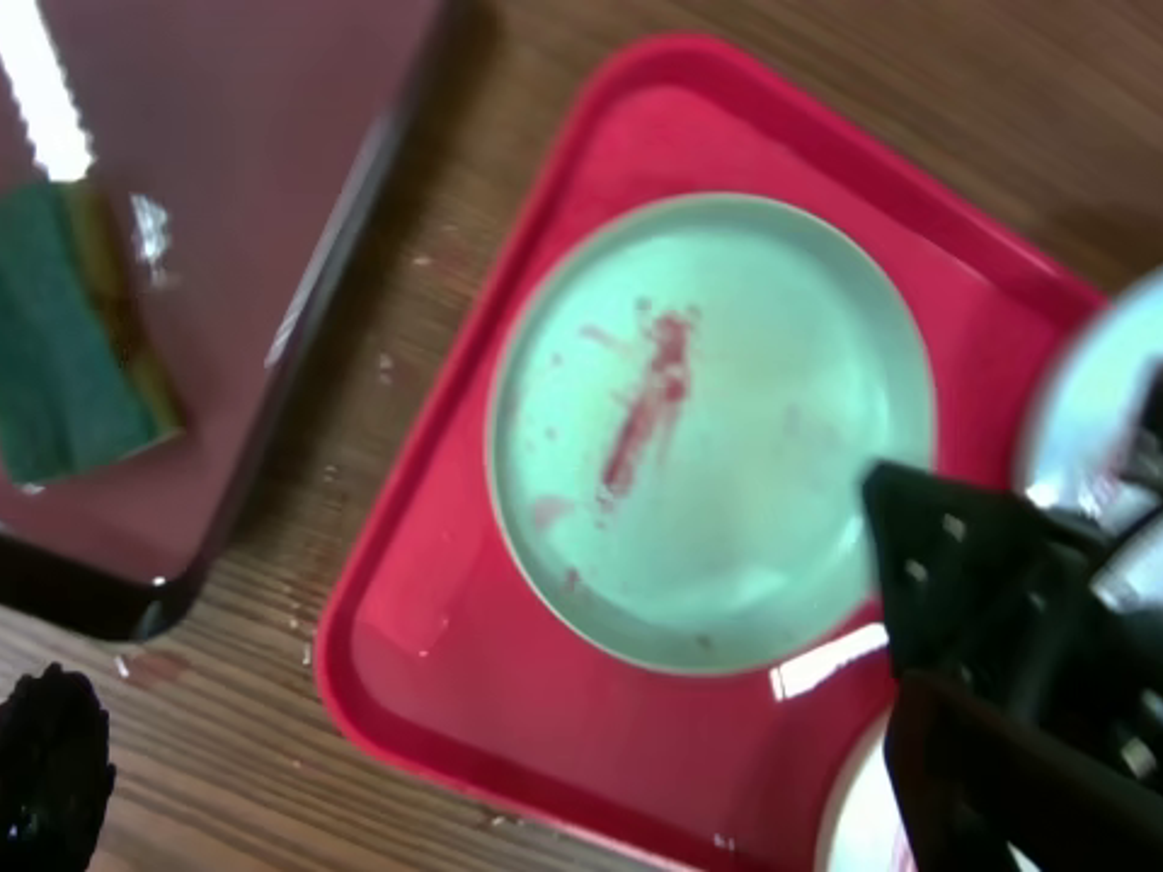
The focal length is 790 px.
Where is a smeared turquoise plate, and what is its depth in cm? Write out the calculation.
Location: (715, 376)
Edge pixels: (604, 648), (806, 213)
Apparent span = √((806 − 604)² + (648 − 213)²) = 480 px
True span ≈ 18.8 cm
Distance from the camera = focal length × true span / apparent span = 790 × 18.8 / 480 = 30.9 cm
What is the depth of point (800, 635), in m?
0.324
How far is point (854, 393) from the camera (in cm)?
33.0
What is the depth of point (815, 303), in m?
0.323
